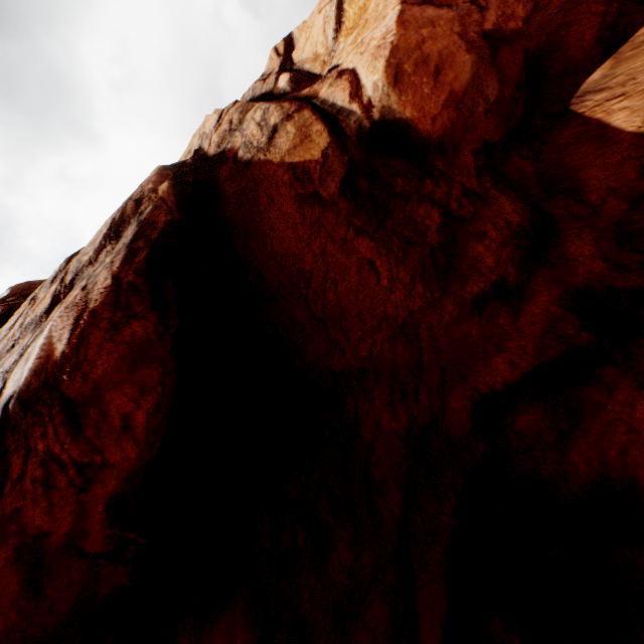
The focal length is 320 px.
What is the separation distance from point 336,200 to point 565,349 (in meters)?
2.89

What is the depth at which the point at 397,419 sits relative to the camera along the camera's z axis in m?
3.42

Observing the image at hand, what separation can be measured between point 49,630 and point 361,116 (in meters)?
6.26

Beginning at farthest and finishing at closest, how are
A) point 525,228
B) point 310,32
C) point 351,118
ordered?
point 310,32, point 351,118, point 525,228

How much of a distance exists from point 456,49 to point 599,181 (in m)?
2.17

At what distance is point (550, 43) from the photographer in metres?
3.87

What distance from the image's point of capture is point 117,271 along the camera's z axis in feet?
11.9

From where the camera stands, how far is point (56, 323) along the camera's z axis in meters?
3.39

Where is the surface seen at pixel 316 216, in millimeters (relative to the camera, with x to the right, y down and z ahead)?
(-70, -1332, 4078)

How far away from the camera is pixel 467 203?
147 inches

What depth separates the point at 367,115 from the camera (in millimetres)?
4062

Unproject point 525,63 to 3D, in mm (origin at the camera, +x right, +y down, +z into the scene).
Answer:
(2448, -3101, 3869)

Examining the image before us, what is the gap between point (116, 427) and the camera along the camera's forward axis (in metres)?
3.12

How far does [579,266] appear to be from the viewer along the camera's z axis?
316 centimetres

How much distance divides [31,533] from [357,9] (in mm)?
8023

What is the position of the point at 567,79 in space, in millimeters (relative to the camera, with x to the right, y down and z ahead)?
(2781, -2746, 3654)

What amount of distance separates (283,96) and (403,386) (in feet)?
18.8

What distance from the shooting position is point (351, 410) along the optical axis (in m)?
3.57

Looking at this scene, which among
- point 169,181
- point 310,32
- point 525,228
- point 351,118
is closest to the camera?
point 525,228

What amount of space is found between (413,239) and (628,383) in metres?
2.36

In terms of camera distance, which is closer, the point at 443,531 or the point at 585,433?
the point at 585,433

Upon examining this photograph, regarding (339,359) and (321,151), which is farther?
(321,151)
